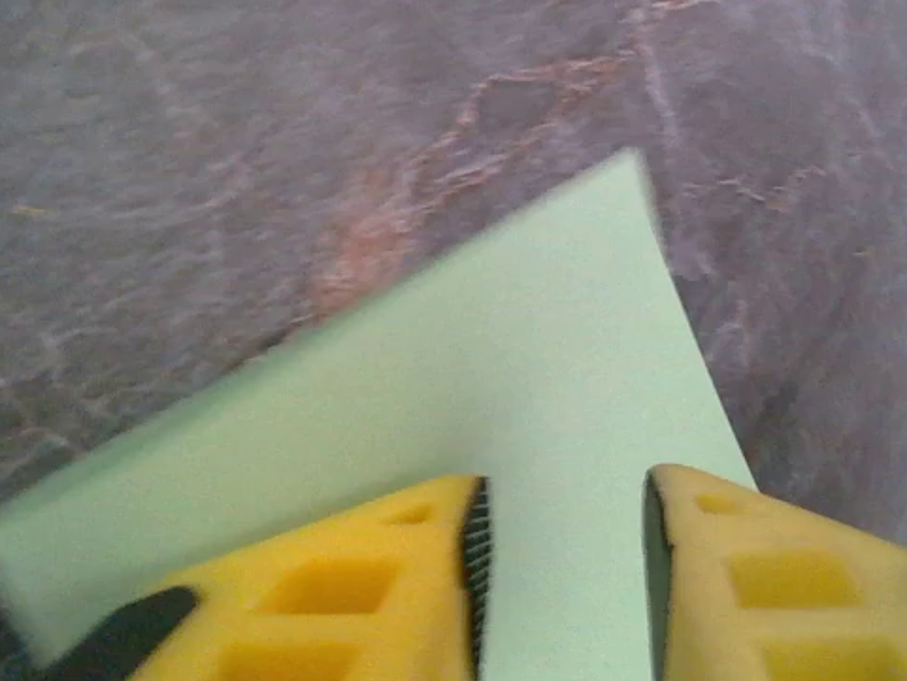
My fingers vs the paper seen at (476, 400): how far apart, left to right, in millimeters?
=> left 13 mm
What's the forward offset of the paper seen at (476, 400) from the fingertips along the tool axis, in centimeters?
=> approx. 1.1 cm
